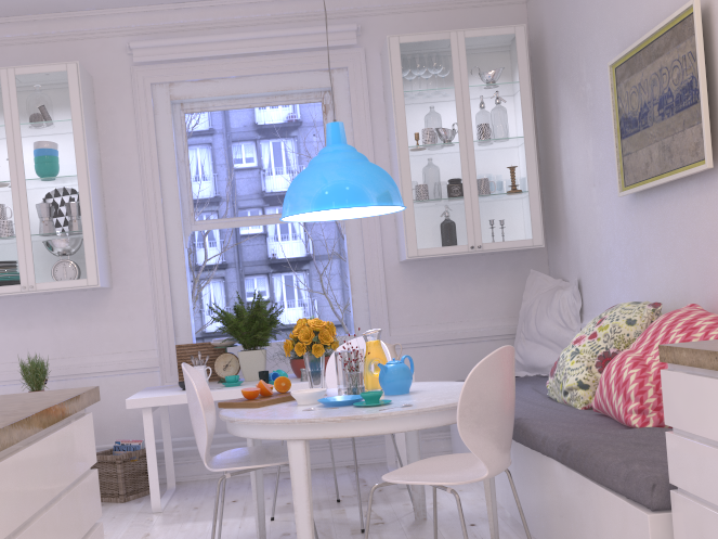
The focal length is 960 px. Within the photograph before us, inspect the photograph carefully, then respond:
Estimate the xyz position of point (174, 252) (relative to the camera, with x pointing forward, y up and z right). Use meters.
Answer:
(6.00, 0.11, -1.16)

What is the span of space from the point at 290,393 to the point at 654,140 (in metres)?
1.86

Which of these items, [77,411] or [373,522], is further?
[373,522]

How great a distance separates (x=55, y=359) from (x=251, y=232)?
12.0ft

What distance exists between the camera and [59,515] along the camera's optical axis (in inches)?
88.5

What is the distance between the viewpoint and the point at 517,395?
15.7ft

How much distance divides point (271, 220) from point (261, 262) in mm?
3217

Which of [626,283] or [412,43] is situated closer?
[626,283]

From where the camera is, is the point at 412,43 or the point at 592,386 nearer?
the point at 592,386

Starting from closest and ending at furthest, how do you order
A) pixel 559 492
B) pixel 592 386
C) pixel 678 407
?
pixel 678 407 → pixel 559 492 → pixel 592 386

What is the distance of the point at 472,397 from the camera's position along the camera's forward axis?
9.64 feet

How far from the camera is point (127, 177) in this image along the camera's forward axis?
5962 millimetres

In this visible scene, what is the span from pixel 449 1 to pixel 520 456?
3.22 meters

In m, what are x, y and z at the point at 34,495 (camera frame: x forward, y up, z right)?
(2.06, -0.49, -0.71)

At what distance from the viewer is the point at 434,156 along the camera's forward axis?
5.70 m

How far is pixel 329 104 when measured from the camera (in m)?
6.20

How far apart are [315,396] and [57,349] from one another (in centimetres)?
269

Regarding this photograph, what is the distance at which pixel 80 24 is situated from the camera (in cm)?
596

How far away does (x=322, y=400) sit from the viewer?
12.3ft

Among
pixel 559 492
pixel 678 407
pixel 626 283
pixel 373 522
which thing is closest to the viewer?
pixel 678 407

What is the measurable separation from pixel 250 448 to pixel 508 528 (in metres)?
1.15

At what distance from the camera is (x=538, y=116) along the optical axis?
6104 millimetres

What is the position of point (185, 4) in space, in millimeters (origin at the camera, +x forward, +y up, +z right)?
(5952, 1615, -1064)
